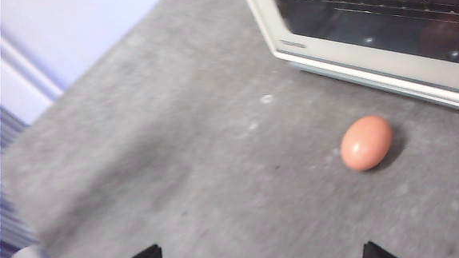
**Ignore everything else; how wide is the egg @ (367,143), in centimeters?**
about 4.5cm

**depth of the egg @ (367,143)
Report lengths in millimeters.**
about 339mm

